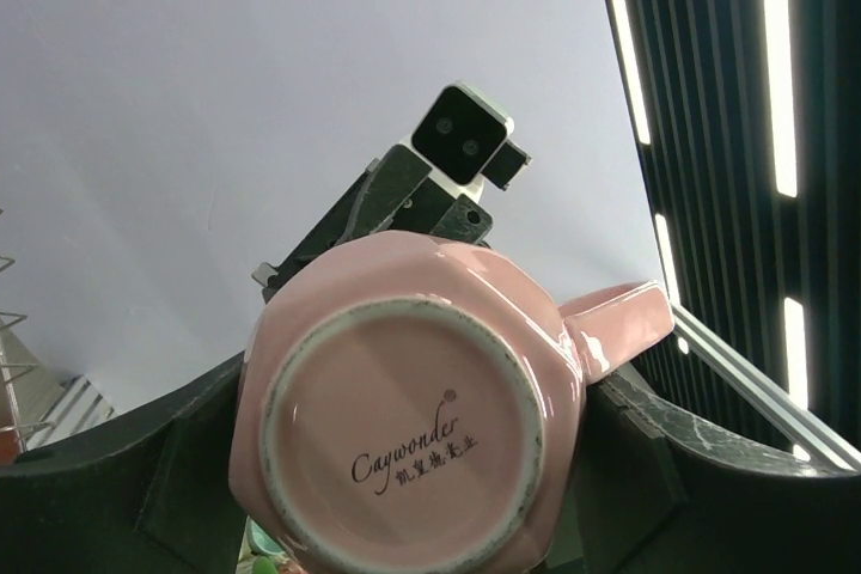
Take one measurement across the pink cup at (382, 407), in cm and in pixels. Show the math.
Actual size: about 6.4 cm
Edges: (242, 378), (573, 447)
Apparent size = sqrt((573 - 242)^2 + (447 - 378)^2) = 338 px
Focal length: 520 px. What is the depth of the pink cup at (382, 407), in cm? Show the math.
Depth = focal length * actual size / apparent size = 520 * 6.4 / 338 = 9.8 cm
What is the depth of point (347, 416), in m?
0.10
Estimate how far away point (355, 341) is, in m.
0.10
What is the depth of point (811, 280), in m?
2.15
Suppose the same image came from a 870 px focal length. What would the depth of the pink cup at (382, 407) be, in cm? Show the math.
Depth = focal length * actual size / apparent size = 870 * 6.4 / 338 = 16.5 cm
